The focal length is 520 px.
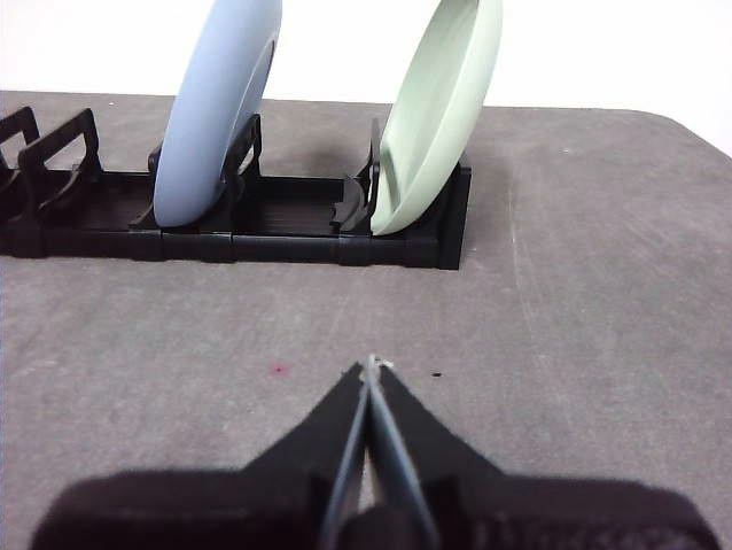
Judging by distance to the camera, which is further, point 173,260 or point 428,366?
point 173,260

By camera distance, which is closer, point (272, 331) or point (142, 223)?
point (272, 331)

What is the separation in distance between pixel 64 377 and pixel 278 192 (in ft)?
0.776

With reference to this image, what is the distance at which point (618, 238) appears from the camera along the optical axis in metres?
0.428

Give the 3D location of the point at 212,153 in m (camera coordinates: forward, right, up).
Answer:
(0.319, -0.094, 0.075)

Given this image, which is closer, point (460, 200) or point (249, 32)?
point (249, 32)

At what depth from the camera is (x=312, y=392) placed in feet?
0.922

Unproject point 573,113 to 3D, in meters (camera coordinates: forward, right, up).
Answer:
(0.719, 0.289, 0.226)

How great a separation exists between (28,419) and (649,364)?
1.110ft

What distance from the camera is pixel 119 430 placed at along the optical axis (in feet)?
0.842

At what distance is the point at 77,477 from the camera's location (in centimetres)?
23.5

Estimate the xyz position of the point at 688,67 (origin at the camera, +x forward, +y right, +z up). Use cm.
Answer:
(68.0, 42.8, 27.6)

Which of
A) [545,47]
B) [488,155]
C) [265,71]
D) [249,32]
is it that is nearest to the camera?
[249,32]

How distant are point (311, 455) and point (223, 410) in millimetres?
201

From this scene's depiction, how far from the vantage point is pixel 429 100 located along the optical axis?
0.423 m

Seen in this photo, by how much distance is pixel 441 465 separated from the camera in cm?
8.1

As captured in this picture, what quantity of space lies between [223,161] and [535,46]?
20.22 inches

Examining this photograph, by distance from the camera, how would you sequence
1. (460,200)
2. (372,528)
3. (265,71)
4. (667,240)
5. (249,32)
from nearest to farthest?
(372,528) < (249,32) < (460,200) < (265,71) < (667,240)

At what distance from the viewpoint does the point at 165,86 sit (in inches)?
28.35

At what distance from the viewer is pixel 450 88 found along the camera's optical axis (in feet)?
0.990

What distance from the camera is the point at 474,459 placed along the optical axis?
0.084 m

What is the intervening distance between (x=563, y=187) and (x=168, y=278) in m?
0.375

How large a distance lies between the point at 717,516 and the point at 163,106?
2.314 feet
